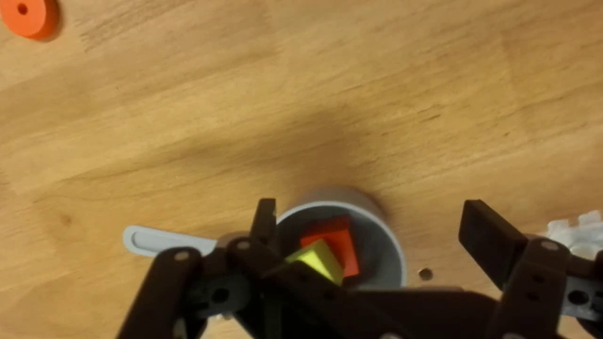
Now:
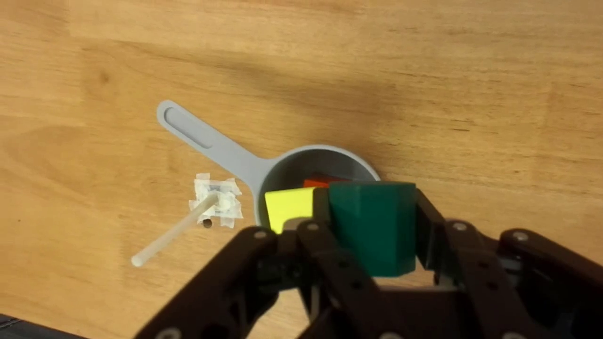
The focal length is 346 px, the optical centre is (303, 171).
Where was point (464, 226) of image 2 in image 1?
on the gripper
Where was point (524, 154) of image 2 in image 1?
[506, 113]
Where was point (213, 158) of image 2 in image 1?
hidden
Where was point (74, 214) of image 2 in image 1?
out of view
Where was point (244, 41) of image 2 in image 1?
[182, 126]
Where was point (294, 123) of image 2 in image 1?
[267, 182]
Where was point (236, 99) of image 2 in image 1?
[200, 184]
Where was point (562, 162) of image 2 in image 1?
[548, 104]
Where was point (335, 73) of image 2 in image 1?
[284, 118]
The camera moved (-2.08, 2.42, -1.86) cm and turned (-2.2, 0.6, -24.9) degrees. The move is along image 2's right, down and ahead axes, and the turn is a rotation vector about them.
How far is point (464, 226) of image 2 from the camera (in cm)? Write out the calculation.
Same point in image 1: it moves with the camera, so can't triangulate
Depth by eye ≈ 12.7 cm
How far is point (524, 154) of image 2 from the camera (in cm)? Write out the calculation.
Same point in image 1: (506, 113)
Lens distortion: small
Without the rotation = (506, 113) rotated by (2.2, -0.6, 24.9) degrees = (510, 190)
Parallax in y = 190 − 154 = 36 px
Pixels from centre = 190 − 171 = 19 px
Depth = (focal length × move down − pixels from centre × move ahead) / parallax = (346 × 2.42 − 19 × (-1.86)) / 36 = (837.32 − (-35.34)) / 36 = 872.66 / 36 = 24.2 cm
